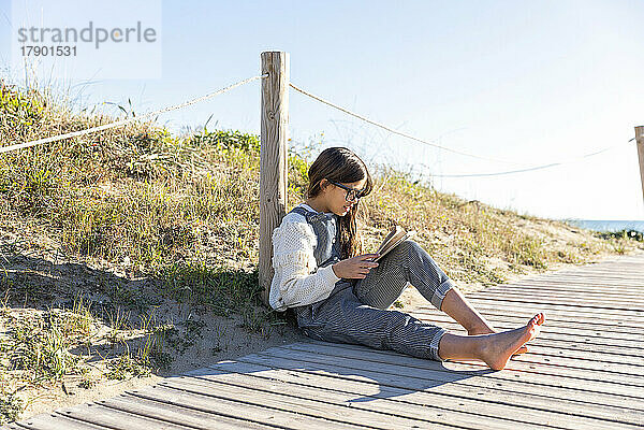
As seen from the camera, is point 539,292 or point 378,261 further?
point 539,292

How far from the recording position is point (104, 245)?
148 inches

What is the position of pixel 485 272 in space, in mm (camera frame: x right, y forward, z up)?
(1546, 5902, -542)

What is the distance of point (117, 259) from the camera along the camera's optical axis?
12.1 ft

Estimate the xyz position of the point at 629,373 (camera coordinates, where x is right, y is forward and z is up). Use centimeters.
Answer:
(128, 260, -66)

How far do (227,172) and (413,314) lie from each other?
2441 mm

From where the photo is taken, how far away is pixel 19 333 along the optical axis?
2666 millimetres

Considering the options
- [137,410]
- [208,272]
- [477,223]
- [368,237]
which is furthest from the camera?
[477,223]

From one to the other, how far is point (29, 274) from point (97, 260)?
17.2 inches

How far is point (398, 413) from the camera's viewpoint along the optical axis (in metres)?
2.12

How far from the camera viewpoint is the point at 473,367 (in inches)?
106

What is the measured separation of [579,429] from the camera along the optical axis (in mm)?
1971

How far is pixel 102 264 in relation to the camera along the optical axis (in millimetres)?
3594

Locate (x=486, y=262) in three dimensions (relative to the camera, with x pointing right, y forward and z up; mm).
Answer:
(1683, 6383, -488)

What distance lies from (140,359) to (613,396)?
193 cm

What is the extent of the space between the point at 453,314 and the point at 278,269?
0.89 metres

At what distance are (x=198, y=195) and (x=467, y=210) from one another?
4398mm

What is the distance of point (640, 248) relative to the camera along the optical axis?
10.1m

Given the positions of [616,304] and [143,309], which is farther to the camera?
[616,304]

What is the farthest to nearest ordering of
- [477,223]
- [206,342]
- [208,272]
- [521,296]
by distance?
1. [477,223]
2. [521,296]
3. [208,272]
4. [206,342]

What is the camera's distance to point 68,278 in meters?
3.33

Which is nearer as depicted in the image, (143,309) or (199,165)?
(143,309)

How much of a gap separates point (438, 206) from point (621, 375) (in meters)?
5.08
